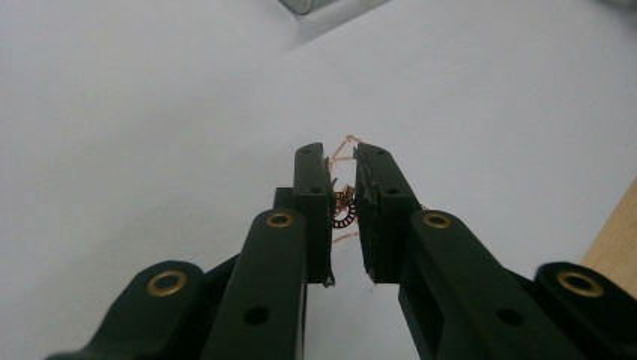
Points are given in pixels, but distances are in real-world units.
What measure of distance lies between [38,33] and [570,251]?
31.6 centimetres

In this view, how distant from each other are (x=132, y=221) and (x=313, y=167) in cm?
9.5

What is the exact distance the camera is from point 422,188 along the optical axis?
177 mm

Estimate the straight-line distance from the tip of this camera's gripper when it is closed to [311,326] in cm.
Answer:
6.6

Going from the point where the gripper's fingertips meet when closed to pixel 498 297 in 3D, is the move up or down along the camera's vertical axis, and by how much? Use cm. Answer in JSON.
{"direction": "down", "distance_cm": 1.8}

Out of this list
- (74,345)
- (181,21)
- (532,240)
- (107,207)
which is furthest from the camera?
(181,21)

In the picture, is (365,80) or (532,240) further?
(365,80)

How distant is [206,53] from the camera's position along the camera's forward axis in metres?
0.192

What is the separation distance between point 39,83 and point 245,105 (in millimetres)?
102

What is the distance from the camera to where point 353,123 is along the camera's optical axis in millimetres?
189

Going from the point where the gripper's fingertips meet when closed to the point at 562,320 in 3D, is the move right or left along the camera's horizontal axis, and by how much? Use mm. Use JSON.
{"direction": "right", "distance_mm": 32}

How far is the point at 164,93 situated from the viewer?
0.573 ft

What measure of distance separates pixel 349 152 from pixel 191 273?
0.129m

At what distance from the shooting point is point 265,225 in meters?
0.075

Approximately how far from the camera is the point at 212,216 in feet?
0.492

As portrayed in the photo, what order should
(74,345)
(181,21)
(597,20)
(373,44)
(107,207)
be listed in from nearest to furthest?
(74,345), (107,207), (181,21), (373,44), (597,20)

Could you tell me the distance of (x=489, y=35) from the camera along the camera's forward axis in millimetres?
253

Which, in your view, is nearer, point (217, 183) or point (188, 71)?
point (217, 183)

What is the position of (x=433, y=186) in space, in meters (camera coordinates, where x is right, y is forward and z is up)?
(0.063, 0.180, -0.004)

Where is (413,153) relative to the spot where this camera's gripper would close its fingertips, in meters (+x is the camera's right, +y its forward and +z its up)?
(0.045, 0.076, 0.017)

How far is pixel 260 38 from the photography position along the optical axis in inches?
8.10

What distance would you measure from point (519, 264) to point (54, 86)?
25.6 centimetres

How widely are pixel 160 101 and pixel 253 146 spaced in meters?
0.055

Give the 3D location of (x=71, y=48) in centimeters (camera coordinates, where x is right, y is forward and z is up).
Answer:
(-13.5, 17.6, 7.2)

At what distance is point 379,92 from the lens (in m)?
0.204

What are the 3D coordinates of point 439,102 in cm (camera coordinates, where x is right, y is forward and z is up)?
(7.8, 21.0, 5.0)

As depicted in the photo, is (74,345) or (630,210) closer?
(74,345)
